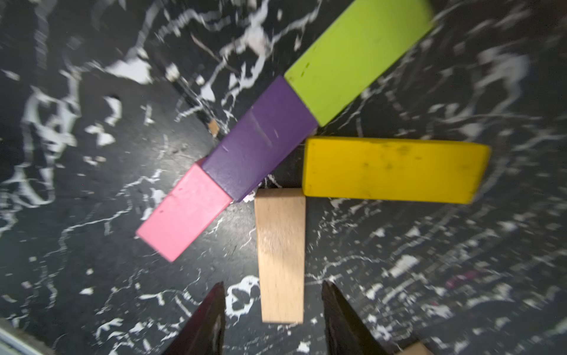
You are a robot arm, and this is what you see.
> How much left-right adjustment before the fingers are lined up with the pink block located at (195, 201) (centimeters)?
4.7 centimeters to the left
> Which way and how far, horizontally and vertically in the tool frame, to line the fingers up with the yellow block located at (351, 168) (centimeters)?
3.9 centimeters to the right; 4.6 centimeters up
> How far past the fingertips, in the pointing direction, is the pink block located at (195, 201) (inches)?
1.4 inches
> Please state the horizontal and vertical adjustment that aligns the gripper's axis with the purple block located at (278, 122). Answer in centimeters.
0.1 centimeters to the right; 6.7 centimeters up
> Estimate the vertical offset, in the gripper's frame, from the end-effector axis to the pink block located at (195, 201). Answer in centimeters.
2.6 centimeters up
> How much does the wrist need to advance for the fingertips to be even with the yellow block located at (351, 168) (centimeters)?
3.4 centimeters
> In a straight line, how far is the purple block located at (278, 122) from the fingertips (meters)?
0.078 meters
